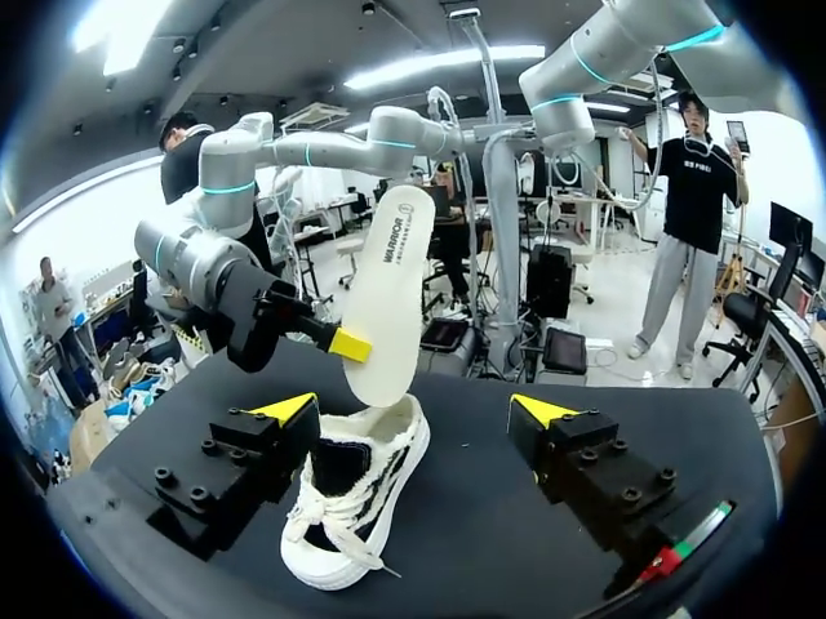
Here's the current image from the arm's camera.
Suppose the insole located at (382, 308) and the shoe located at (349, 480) were aligned directly in front of the lens, one behind the other. Which would be hidden, the insole or the shoe? the insole
Suppose a depth-based mist overlay is applied to the picture. Which of the shoe or the insole would be hidden more by the mist? the insole
